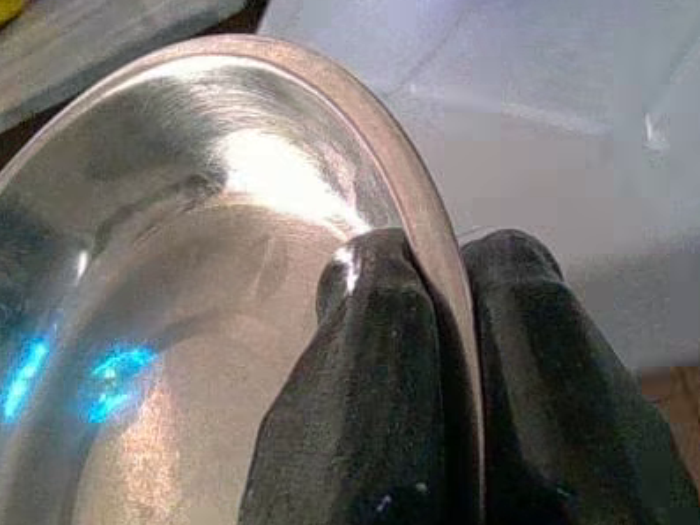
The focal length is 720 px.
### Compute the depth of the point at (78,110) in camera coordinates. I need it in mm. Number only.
164

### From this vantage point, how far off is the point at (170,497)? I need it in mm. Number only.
158

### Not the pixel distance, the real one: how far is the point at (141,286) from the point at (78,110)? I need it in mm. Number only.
47

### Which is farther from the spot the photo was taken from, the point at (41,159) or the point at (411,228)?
point at (41,159)

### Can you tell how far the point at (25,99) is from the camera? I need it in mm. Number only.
629

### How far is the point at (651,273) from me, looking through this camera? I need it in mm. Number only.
172

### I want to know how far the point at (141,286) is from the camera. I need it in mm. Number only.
187

